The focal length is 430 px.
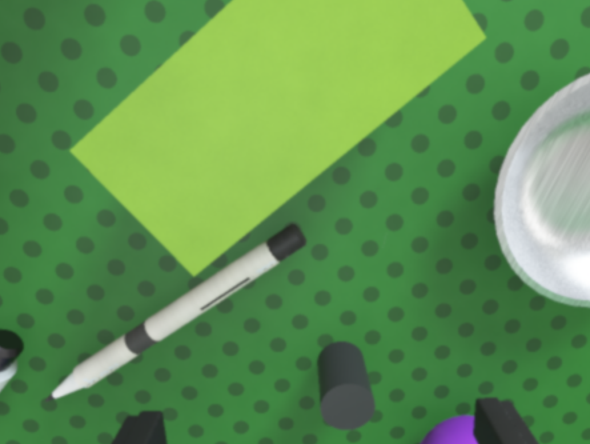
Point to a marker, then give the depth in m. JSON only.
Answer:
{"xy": [184, 310], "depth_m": 0.187}

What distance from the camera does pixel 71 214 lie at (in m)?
0.187

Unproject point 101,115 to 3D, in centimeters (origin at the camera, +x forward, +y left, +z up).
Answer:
(17.6, 7.6, 4.2)

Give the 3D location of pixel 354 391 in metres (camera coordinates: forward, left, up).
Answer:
(0.174, -0.024, -0.068)

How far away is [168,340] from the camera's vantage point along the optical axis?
20.4cm

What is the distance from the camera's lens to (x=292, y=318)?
20.0cm

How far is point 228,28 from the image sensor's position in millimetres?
104

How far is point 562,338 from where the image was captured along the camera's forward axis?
0.666ft

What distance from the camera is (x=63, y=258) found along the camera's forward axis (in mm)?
192

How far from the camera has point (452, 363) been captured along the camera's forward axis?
0.679 ft

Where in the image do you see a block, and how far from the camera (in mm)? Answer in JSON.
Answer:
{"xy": [283, 82], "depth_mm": 107}

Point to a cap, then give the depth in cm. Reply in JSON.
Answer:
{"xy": [344, 387], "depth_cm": 17.4}

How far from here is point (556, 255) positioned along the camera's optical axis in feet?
0.601
